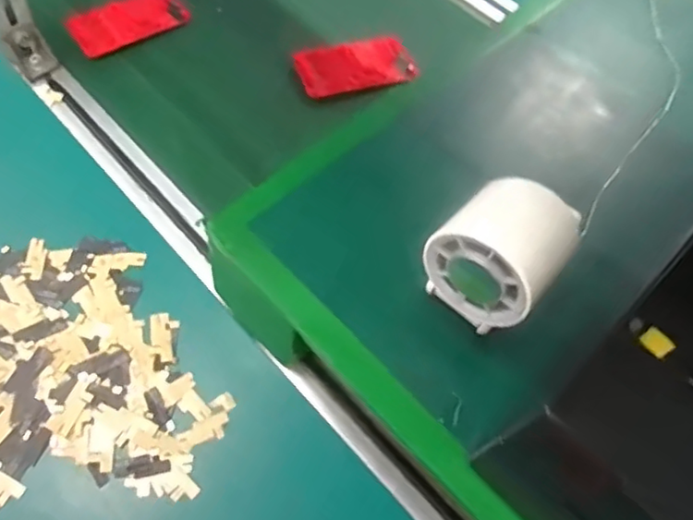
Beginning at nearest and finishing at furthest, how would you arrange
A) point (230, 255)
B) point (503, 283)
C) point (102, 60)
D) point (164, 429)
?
1. point (503, 283)
2. point (230, 255)
3. point (164, 429)
4. point (102, 60)

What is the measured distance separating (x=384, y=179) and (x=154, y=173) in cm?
23.2

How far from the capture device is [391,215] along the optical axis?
0.432m

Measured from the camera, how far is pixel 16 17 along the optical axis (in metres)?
0.544

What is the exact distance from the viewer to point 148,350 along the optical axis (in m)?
0.464

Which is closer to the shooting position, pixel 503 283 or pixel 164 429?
pixel 503 283

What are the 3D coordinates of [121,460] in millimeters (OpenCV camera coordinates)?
(-162, 143, 428)

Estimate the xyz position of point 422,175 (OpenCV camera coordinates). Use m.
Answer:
(0.053, -0.061, 0.449)

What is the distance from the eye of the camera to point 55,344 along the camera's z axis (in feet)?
1.485

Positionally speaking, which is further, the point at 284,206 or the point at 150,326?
the point at 150,326

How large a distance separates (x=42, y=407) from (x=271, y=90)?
1.382ft

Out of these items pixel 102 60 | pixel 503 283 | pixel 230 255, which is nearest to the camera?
pixel 503 283

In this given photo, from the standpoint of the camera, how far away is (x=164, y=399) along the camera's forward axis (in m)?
0.448

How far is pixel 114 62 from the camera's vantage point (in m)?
0.602

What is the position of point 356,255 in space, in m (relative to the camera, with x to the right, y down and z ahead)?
(0.005, -0.004, 0.414)

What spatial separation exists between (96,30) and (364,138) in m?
0.339

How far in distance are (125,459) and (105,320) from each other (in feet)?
0.358

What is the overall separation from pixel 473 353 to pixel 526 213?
102mm

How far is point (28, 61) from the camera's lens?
0.569 metres

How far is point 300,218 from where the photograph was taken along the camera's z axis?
0.418 m

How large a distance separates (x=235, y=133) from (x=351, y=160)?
278 millimetres

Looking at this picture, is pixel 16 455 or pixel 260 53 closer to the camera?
pixel 16 455

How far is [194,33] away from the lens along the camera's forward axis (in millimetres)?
637
